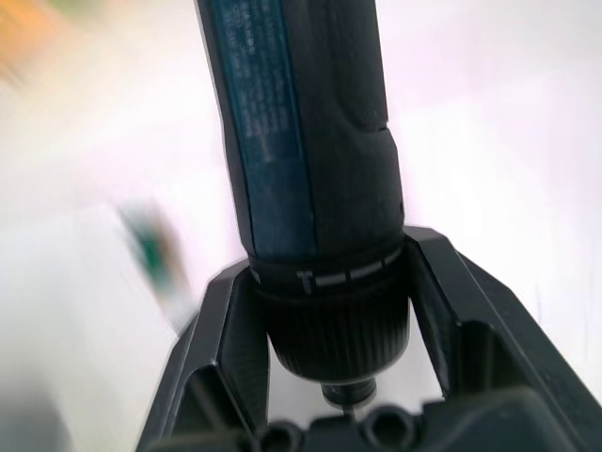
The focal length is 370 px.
Prompt: So how far is the point at (x=364, y=329) from the point at (x=289, y=100)?
a. 9.9 cm b. 4.8 cm c. 2.4 cm
Response: b

Prompt: Give me the depth of the point at (x=364, y=329).
a. 7.8 cm b. 45.7 cm c. 14.0 cm d. 25.3 cm
Response: a

Prompt: Judge whether the point at (x=234, y=399) lies more than 10 cm away from the camera.
a. No b. Yes
Response: a

Prompt: Along the optical axis, what's the offset from the point at (x=395, y=187) to the point at (x=544, y=243)?
a. 3.0 cm b. 4.8 cm c. 12.2 cm d. 7.6 cm
Response: d

